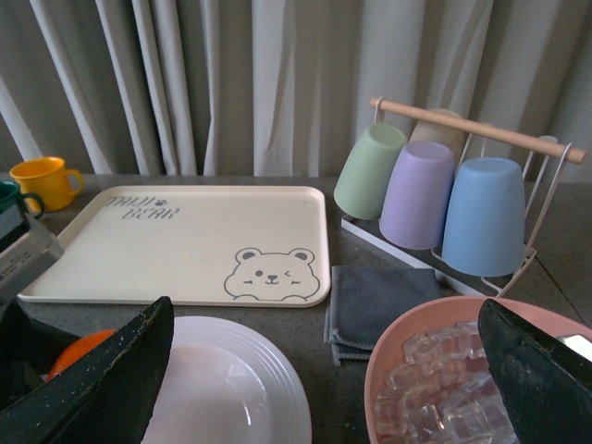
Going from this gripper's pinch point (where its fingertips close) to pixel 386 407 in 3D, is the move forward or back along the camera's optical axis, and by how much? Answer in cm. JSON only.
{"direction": "forward", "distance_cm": 14.4}

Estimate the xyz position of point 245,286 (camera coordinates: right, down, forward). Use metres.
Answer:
(-0.060, 0.071, 0.439)

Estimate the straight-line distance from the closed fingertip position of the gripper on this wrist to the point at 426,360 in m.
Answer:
0.21

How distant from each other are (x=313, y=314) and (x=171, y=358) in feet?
0.50

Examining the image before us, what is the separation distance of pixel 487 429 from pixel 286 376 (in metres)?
0.15

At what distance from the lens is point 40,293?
0.43m

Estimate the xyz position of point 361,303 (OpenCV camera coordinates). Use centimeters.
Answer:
(7.0, 8.3, 39.6)

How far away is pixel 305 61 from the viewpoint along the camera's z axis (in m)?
0.56

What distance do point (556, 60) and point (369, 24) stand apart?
0.982 feet

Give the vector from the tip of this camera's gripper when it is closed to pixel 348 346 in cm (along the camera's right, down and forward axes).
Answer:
(4.3, 9.5, 25.8)

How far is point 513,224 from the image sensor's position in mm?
344

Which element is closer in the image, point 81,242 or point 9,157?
point 81,242

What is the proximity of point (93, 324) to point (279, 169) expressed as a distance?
0.40m

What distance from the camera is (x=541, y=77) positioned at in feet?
1.87

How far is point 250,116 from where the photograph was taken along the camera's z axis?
25.23 inches

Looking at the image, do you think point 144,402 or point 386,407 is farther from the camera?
point 386,407

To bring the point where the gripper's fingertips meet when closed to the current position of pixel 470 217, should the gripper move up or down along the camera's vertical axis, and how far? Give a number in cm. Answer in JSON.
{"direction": "up", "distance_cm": 3.1}

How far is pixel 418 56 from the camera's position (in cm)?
53.1

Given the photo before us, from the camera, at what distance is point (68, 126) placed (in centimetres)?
67.6

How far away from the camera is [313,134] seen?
2.083ft

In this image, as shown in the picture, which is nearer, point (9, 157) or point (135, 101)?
point (135, 101)

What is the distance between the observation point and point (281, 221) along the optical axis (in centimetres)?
55.9

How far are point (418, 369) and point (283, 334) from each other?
15.1 cm

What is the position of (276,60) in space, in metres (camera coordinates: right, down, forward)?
(-0.030, -0.245, 0.543)

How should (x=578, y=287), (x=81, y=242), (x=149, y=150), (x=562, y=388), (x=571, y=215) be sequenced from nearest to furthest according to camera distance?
(x=562, y=388) → (x=578, y=287) → (x=81, y=242) → (x=571, y=215) → (x=149, y=150)

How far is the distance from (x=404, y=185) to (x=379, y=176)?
44 mm

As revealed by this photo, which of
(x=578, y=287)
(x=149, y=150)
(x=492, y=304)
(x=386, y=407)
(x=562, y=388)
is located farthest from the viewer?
(x=149, y=150)
